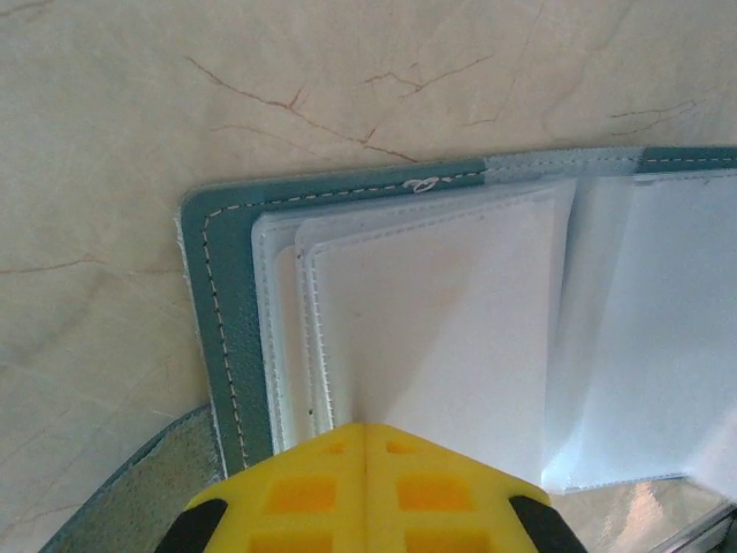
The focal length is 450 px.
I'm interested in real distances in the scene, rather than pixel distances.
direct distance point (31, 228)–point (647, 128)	13.1 cm.
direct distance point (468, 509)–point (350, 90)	6.7 cm.
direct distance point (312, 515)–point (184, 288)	4.1 cm.
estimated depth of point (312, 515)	6.0 cm.
